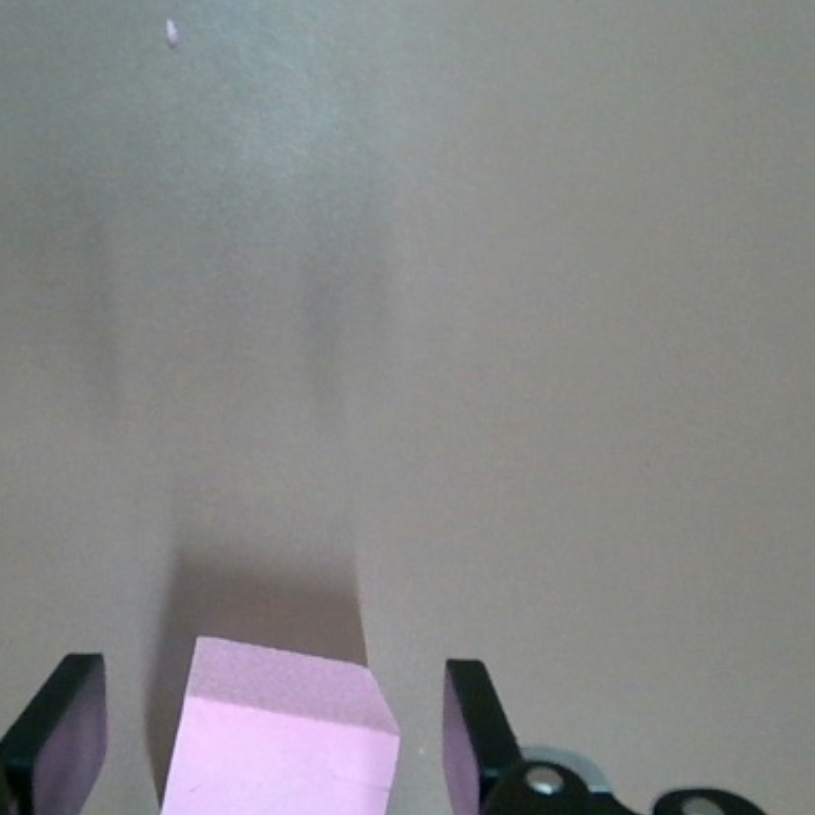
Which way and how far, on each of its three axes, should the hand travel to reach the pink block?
Right: 0.0 cm, down: 3.1 cm and forward: 5.2 cm
